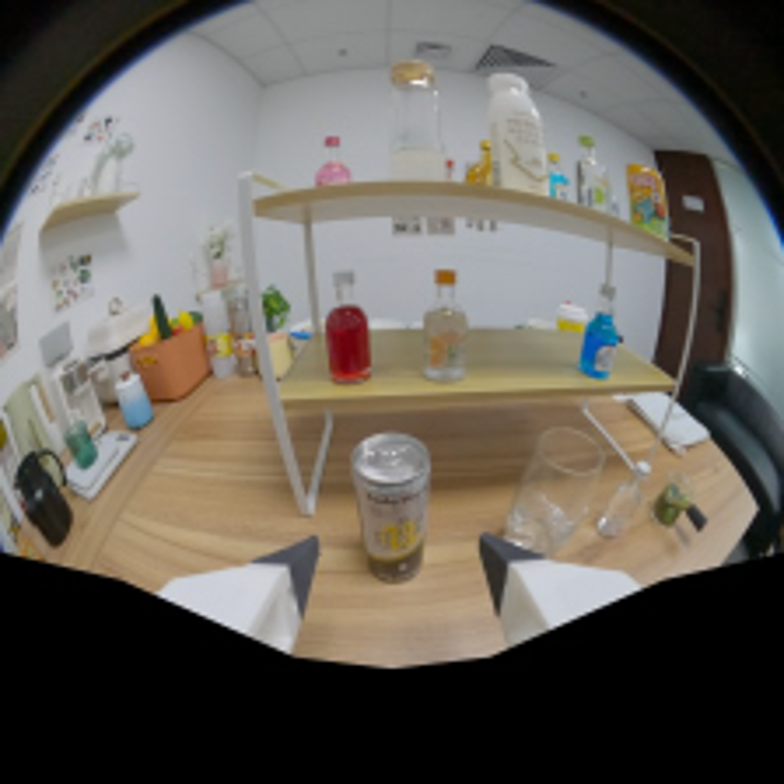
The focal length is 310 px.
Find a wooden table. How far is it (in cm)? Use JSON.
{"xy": [211, 498], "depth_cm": 34.5}
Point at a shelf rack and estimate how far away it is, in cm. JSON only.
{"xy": [463, 376], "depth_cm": 27.9}
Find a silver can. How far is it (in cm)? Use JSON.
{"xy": [390, 509], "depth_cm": 19.7}
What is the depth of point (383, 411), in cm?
53.7
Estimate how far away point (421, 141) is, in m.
0.174
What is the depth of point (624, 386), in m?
0.259
